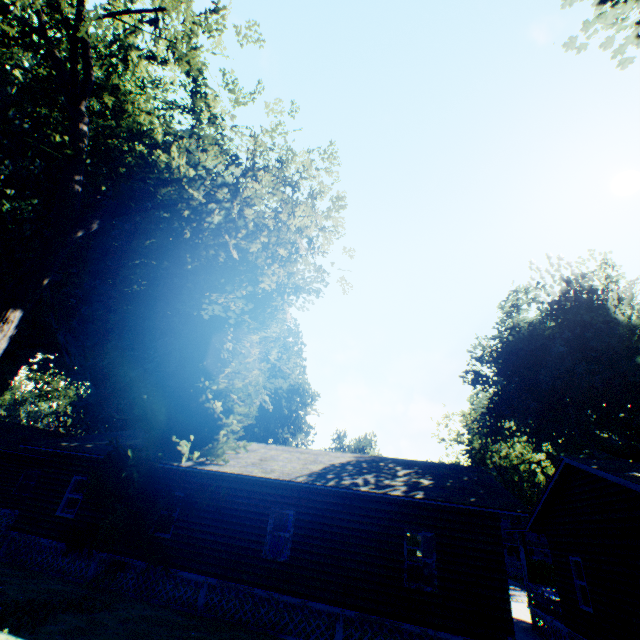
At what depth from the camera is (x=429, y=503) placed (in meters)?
10.6

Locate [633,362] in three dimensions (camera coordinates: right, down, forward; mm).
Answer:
(19655, 2665, 20062)

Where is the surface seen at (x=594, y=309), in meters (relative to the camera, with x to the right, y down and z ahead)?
(21.20, -0.81, 24.72)

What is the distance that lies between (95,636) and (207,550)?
4107 millimetres

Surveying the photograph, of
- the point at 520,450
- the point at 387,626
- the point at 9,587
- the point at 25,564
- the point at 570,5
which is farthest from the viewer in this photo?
the point at 520,450

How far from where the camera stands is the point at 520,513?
9773mm

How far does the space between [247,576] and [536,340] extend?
92.3 feet

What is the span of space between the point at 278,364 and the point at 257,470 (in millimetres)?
15229

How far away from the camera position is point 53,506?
14492 mm

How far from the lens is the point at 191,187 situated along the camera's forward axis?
386 inches

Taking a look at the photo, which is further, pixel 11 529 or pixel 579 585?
pixel 11 529

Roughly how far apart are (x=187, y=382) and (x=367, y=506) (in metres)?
9.15

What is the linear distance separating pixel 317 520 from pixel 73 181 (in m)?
13.8

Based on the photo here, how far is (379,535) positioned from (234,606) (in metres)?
6.95

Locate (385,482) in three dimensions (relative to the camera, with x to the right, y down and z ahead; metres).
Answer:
(2.47, 6.12, 12.05)

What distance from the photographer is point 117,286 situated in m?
14.8

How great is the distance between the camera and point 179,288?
1364 cm

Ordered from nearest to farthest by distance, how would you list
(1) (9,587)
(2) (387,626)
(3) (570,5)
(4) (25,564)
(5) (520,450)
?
(2) (387,626) < (1) (9,587) < (3) (570,5) < (4) (25,564) < (5) (520,450)

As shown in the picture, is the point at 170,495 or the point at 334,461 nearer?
the point at 170,495

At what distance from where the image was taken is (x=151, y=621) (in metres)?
10.0

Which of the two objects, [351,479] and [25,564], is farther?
[25,564]

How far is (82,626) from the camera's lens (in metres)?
8.89

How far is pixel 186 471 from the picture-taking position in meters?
13.7
